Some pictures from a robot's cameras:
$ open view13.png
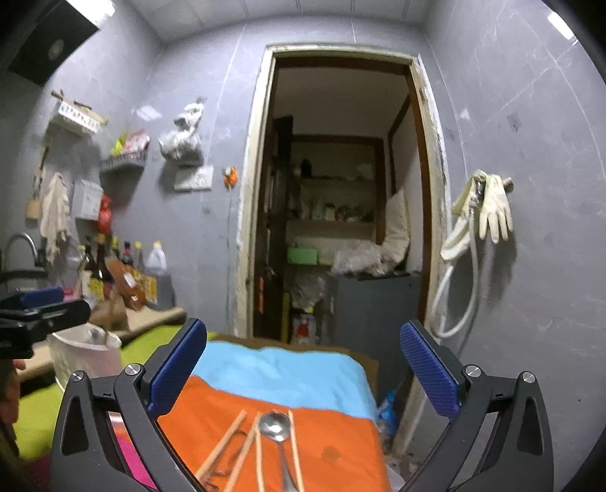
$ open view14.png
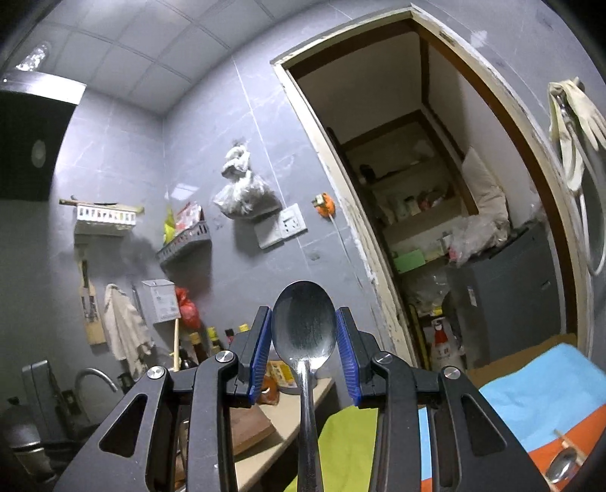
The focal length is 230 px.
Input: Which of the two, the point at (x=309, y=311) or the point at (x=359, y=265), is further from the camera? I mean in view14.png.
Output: The point at (x=359, y=265), I'd say.
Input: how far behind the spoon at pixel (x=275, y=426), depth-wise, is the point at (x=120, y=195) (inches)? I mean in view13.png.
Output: It's 23.3 inches farther away.
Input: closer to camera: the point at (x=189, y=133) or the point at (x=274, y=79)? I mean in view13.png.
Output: The point at (x=189, y=133), by the look of it.
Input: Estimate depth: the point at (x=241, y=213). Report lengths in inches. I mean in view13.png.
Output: 31.2 inches, roughly.
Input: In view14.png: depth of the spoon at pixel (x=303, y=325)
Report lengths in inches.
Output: Roughly 4.6 inches from the viewpoint.
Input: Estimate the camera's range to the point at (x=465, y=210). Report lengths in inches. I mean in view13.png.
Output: I'd say 23.3 inches.
